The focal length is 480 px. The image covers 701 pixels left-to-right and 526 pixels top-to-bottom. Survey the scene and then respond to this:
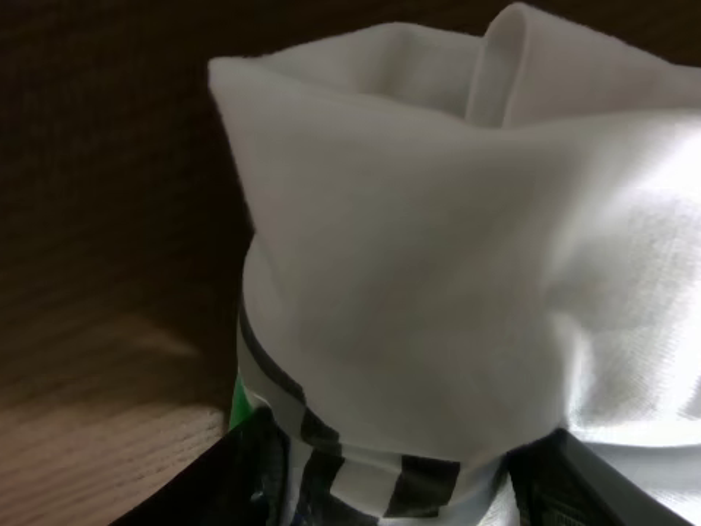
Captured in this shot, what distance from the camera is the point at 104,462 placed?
10.3 centimetres

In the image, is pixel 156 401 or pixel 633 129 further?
pixel 156 401

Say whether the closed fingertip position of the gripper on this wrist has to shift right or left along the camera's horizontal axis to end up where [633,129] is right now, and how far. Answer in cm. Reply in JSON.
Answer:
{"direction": "right", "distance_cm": 3.9}

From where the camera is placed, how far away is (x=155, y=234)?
87 mm

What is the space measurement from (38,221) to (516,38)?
0.087 metres

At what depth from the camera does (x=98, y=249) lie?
8.7cm

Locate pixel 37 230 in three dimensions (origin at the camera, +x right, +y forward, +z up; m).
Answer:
(-0.052, 0.084, 0.005)

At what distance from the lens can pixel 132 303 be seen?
91mm

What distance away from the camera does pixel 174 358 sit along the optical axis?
3.82 inches

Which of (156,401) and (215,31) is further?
(156,401)

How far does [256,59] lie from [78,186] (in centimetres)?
3.6

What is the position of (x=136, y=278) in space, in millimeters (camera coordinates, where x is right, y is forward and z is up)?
(-38, 90, -3)

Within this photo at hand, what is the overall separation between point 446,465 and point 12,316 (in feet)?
0.270

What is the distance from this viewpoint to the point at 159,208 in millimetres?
86

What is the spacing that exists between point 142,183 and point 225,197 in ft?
0.044

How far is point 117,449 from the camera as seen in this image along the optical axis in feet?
0.336

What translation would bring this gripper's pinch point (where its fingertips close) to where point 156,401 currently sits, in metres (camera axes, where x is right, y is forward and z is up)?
(-0.048, 0.005, 0.006)

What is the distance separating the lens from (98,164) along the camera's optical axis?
81 millimetres

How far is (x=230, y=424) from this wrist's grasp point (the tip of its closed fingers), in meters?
0.034

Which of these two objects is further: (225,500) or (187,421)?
(187,421)

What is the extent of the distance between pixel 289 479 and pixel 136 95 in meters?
0.072

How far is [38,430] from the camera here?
9.8 centimetres

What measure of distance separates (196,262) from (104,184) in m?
0.020

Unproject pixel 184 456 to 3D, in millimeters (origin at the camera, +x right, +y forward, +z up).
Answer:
(-36, 106, -42)
